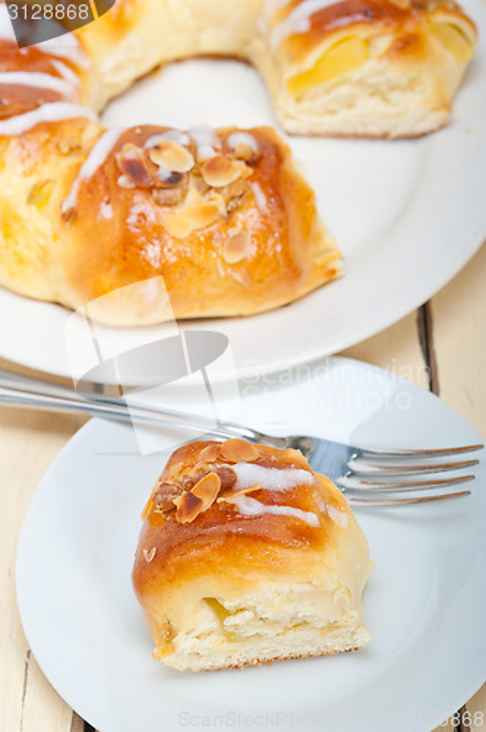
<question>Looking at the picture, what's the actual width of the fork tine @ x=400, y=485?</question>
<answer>roughly 0.3 cm</answer>
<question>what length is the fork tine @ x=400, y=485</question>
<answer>roughly 4.8 cm</answer>
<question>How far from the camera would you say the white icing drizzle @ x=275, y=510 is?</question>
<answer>roughly 44.7 cm</answer>
